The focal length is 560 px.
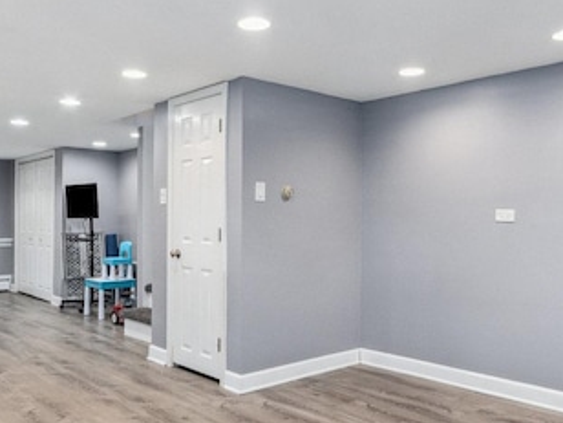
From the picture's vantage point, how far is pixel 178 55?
368cm

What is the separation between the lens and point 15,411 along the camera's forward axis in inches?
146

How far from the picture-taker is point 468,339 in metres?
4.32

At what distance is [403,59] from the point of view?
3.78 metres

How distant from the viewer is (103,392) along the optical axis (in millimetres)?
4146

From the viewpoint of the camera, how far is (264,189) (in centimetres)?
436

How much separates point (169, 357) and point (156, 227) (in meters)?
1.20

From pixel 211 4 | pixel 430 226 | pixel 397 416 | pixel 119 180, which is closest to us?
pixel 211 4

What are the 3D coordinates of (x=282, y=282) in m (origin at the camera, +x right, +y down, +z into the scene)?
(0.01, 0.58, 4.45)

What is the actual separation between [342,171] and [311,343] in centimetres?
153

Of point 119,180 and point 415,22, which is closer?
point 415,22

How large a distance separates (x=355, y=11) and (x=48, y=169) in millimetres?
7078

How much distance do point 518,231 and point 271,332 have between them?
2.00m

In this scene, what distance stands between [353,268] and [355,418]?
1652mm

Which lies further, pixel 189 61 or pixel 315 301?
pixel 315 301

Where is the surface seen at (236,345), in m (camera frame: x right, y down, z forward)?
(-0.34, 1.03, 4.22)

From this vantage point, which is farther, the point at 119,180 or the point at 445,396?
the point at 119,180

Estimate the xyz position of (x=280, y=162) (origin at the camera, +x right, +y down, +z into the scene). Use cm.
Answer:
(-1, -39, 449)

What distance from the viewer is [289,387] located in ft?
14.1

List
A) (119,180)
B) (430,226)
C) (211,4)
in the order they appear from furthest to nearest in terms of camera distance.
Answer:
(119,180), (430,226), (211,4)

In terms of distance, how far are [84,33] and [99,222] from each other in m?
5.86

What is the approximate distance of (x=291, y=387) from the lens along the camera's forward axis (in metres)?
4.30

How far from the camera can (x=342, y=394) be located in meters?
4.12
